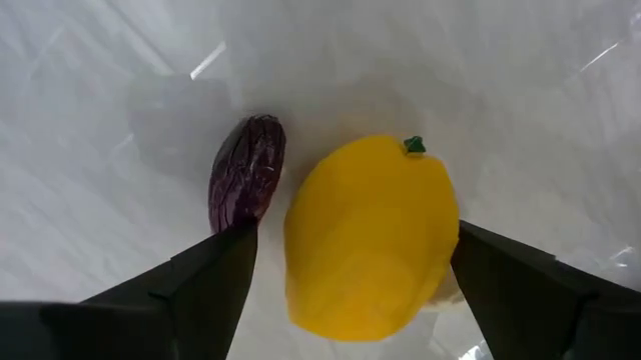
Compute the depth of point column 500, row 41 in camera coordinates. Roughly is fine. Write numbers in words.
Four inches
does point column 473, row 304 sit closer to the lens than point column 164, row 268 does
No
What's the z-distance of point column 333, row 281 from the camera? Roughly is fine. Write numbers in words.
Three inches
Point column 527, row 105 is how far from the camera? Roughly is fine. Write numbers in words.
Five inches
